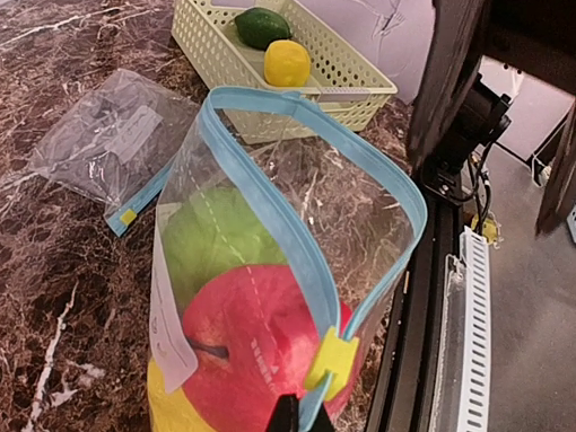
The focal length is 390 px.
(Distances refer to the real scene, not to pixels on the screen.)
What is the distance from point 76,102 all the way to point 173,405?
0.35m

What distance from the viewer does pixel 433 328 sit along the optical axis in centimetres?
34.6

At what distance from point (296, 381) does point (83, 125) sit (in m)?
0.33

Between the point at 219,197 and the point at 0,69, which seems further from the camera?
the point at 0,69

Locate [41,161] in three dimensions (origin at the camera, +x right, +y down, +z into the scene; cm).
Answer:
(-22.2, -4.7, 29.7)

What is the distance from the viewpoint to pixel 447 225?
0.46m

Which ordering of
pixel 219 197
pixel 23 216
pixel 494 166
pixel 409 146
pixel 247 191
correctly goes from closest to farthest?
pixel 409 146, pixel 247 191, pixel 219 197, pixel 23 216, pixel 494 166

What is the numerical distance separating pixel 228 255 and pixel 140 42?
0.47 metres

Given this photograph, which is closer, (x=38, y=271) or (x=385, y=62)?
(x=38, y=271)

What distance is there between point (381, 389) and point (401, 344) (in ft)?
0.17

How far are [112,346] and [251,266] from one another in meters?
0.16

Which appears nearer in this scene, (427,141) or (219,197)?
(427,141)

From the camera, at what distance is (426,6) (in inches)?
23.54

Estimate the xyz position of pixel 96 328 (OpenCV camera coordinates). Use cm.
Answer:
(-13.4, 8.0, 24.1)

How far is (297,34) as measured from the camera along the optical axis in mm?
583

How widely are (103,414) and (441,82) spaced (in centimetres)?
25.4

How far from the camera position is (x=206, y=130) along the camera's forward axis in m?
0.15

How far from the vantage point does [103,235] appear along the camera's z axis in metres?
0.29

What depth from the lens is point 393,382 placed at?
0.978ft

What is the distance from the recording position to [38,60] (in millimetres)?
391

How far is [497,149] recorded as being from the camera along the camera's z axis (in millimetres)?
688

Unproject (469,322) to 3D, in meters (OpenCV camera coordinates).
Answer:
(0.190, 0.113, 0.367)

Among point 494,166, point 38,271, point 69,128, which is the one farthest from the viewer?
point 494,166
